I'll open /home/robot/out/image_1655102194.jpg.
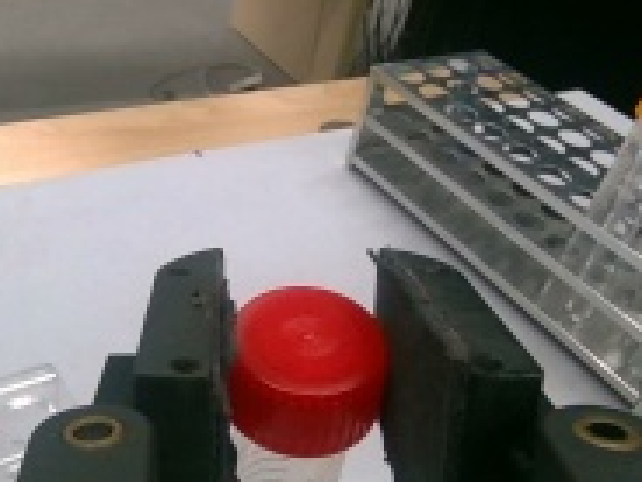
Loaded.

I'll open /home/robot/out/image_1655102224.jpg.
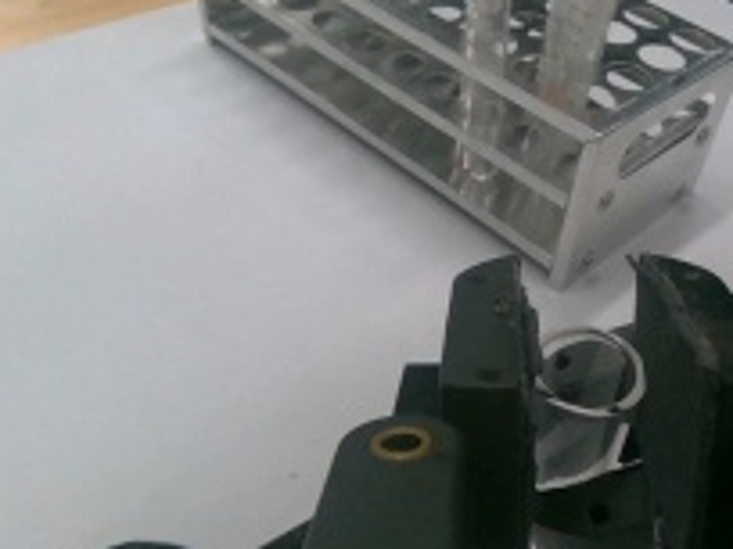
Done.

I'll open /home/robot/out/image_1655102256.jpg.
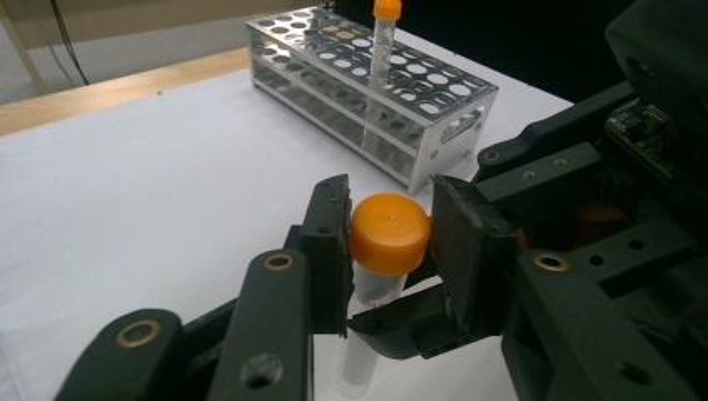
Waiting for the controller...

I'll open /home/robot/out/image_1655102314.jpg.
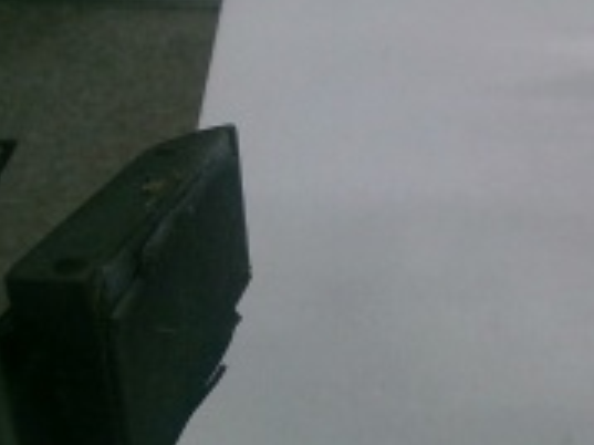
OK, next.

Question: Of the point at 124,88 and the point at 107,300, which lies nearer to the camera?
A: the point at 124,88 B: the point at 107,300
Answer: B

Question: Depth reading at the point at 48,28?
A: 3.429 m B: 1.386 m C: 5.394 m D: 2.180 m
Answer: B

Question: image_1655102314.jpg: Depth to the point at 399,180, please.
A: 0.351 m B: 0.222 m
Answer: B

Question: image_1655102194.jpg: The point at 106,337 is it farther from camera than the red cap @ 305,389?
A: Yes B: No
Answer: A

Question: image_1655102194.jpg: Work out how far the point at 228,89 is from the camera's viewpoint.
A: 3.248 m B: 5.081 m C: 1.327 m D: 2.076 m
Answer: D

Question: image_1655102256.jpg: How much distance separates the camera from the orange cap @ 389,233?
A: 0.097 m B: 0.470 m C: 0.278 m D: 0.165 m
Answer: A

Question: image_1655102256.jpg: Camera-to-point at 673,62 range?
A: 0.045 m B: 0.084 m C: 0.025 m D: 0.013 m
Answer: B

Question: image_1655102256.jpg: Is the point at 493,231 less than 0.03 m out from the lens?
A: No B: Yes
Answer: A

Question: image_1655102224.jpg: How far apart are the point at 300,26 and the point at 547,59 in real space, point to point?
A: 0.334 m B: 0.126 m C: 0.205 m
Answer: B

